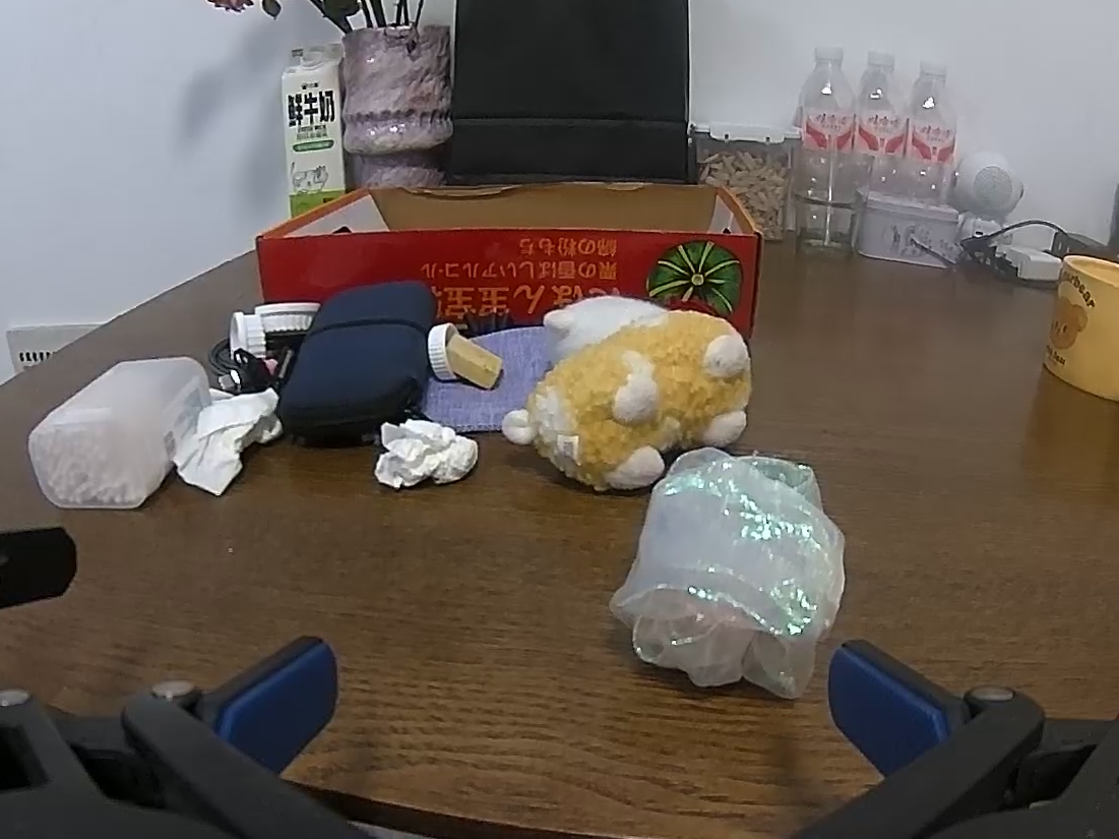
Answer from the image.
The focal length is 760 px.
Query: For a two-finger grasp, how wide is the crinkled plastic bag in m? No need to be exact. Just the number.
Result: 0.06
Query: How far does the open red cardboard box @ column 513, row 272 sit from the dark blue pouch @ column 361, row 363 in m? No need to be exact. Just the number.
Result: 0.14
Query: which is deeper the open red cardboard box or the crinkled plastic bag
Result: open red cardboard box
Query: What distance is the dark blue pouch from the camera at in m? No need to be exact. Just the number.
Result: 0.35
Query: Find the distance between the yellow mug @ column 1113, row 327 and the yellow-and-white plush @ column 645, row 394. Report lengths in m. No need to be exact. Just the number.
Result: 0.34
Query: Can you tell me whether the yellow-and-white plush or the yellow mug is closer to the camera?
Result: yellow-and-white plush
